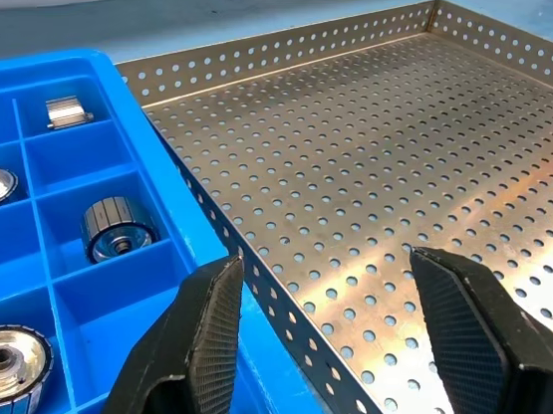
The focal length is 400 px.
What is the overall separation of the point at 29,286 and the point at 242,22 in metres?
0.434

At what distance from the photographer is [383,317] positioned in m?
0.210

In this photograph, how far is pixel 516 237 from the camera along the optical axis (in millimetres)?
256

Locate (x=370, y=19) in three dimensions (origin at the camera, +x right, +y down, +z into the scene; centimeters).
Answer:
(11.1, -22.2, 46.0)

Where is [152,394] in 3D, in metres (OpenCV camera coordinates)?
(-0.019, 0.029, 0.061)

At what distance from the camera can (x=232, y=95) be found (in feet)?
1.227

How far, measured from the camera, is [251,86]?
387 millimetres

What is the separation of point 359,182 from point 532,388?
0.785 feet

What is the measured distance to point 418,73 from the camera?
419 millimetres

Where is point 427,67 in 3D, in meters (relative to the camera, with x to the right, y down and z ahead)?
(0.167, -0.155, 0.428)

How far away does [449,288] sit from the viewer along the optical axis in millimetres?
81

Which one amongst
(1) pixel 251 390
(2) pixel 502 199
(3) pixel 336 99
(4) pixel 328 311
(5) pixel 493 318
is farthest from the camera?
(3) pixel 336 99

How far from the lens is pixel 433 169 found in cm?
30.4

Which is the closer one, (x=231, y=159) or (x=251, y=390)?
(x=251, y=390)

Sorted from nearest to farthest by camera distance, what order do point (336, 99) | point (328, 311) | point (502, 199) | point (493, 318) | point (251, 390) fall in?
point (493, 318) < point (251, 390) < point (328, 311) < point (502, 199) < point (336, 99)

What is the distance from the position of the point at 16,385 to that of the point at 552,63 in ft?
1.765

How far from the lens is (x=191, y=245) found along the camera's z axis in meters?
0.156

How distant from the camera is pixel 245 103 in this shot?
0.363 meters

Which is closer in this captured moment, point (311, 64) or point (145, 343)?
point (145, 343)

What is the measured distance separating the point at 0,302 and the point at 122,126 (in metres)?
0.107

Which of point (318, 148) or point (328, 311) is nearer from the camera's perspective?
point (328, 311)

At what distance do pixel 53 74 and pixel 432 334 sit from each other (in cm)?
27.8

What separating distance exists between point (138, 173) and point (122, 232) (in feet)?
0.119
